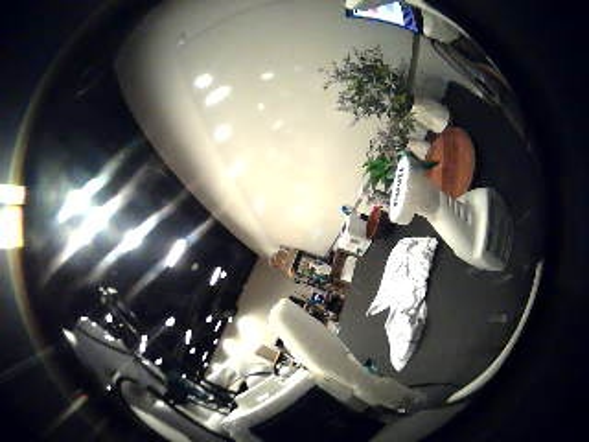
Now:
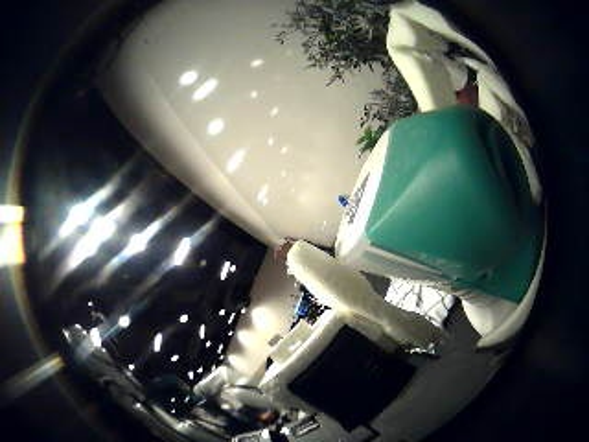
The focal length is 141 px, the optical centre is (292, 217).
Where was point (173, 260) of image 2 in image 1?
[167, 261]
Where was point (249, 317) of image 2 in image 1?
[235, 326]
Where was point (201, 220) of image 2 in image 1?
[195, 221]
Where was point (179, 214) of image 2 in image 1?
[174, 213]
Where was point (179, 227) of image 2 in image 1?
[173, 227]
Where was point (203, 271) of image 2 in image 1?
[193, 275]
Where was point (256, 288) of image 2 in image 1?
[244, 297]
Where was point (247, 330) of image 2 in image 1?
[232, 339]
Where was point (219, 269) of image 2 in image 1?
[210, 275]
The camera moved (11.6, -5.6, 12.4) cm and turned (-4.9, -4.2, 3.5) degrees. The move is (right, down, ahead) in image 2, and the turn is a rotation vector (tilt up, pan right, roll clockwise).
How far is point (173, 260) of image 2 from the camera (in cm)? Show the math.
Same point in image 1: (167, 261)
Lens distortion: too large to triangulate
Depth by eye ~ 221.3 cm
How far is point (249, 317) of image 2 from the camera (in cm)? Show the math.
Same point in image 1: (235, 326)
Lens distortion: too large to triangulate
Depth by eye ~ 515.2 cm
